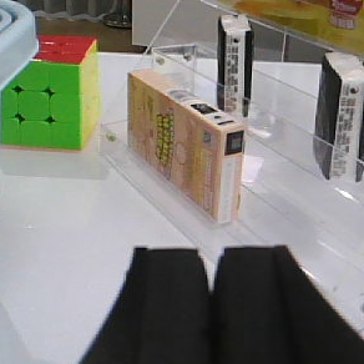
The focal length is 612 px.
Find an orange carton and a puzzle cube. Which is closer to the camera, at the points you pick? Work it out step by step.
Orange carton: at (186, 144), depth ≈ 50.3 cm
Puzzle cube: at (51, 92), depth ≈ 58.0 cm
Comparison: 50.3 < 58.0
Closer to the camera: orange carton
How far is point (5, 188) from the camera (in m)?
0.535
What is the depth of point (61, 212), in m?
0.505
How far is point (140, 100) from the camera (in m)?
0.560
